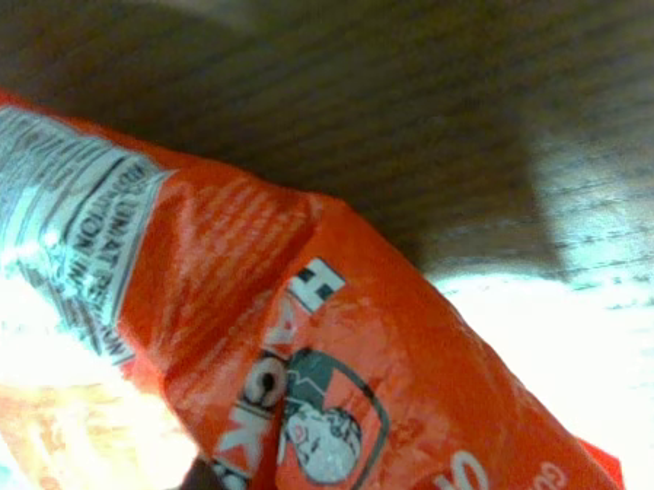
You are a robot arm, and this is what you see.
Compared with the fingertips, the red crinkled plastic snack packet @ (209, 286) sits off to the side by 12 millimetres to the left.
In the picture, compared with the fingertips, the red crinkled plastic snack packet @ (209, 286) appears higher.
